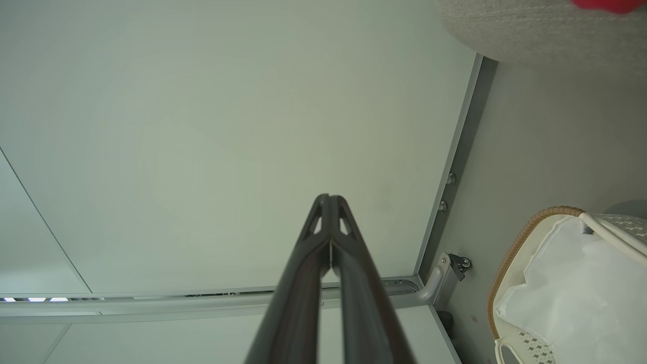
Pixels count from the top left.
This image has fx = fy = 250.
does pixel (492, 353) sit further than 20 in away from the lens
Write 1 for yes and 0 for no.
1
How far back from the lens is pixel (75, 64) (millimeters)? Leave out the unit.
502
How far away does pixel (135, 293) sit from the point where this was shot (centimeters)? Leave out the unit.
84.4
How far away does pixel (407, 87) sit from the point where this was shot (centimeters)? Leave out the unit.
59.6
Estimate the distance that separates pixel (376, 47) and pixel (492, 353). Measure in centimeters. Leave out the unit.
82.1
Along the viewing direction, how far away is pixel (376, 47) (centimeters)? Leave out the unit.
54.8
